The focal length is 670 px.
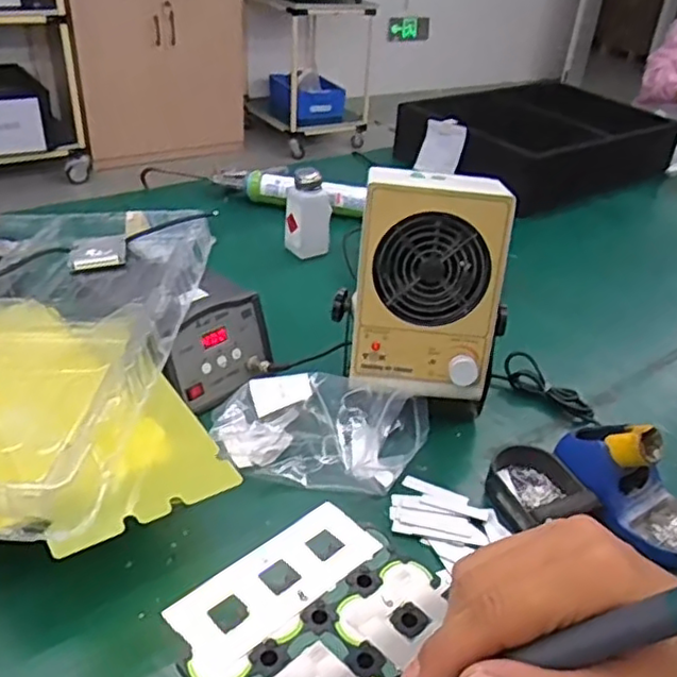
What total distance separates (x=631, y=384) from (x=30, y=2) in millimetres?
2399

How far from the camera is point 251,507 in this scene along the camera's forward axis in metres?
0.600

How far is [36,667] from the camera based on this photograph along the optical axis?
48.8cm

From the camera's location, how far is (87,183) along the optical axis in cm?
271.8

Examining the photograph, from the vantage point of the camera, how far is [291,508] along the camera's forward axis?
0.602 meters

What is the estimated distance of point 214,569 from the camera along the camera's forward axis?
55.8cm

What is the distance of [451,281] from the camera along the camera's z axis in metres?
0.635

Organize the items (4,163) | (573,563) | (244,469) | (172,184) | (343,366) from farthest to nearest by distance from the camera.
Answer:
(4,163), (172,184), (343,366), (244,469), (573,563)

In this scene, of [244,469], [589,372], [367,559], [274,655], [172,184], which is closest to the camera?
[274,655]

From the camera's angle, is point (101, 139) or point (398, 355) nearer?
point (398, 355)

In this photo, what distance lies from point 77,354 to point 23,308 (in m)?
0.077

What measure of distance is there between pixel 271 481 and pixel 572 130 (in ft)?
3.559

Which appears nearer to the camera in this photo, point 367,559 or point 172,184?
point 367,559

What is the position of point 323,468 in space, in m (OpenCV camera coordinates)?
(-0.013, 0.123, 0.635)

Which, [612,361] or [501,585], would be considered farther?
[612,361]

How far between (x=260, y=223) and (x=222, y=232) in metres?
0.067

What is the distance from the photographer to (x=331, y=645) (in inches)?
13.66

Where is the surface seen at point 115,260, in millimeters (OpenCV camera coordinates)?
(-242, -84, 746)

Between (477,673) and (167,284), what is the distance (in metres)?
0.502

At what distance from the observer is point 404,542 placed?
576 mm

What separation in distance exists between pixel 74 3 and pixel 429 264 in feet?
7.497

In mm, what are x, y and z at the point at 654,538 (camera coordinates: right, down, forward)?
(281, 178, 578)

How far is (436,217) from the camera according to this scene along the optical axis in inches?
24.29
